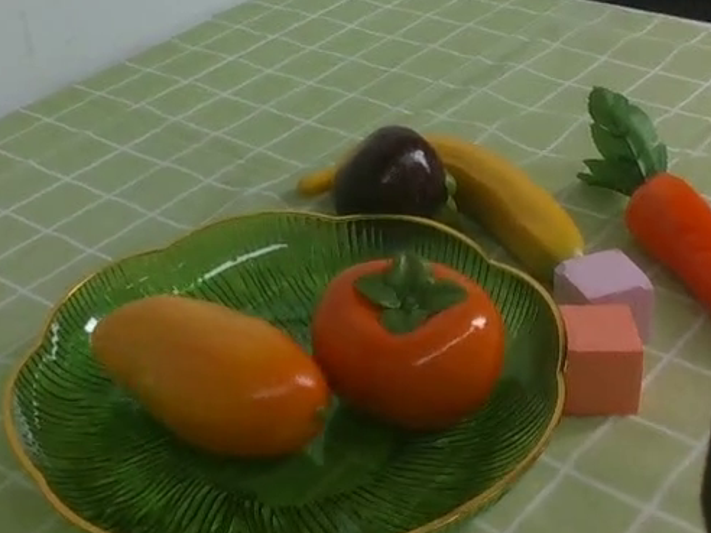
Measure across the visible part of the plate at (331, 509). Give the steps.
Actual size ≈ 23.6 cm
Edges: (6, 392), (562, 392)
Apparent size = 562 - 6 = 556 px
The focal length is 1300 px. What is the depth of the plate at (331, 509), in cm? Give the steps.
Distance = focal length · actual size / apparent size = 1300 · 23.6 / 556 = 55.2 cm
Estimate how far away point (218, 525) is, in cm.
50.8
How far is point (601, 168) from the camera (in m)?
0.715
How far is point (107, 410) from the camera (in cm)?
57.2
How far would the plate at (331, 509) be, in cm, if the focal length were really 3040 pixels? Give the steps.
Distance = focal length · actual size / apparent size = 3040 · 23.6 / 556 = 129.0 cm
